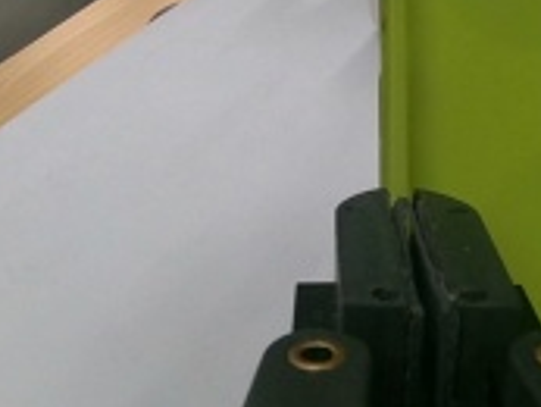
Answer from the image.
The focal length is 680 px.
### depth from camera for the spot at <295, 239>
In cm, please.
29.8 cm

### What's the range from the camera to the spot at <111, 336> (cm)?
28.6 cm

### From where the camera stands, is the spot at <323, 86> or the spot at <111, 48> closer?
The spot at <323, 86>

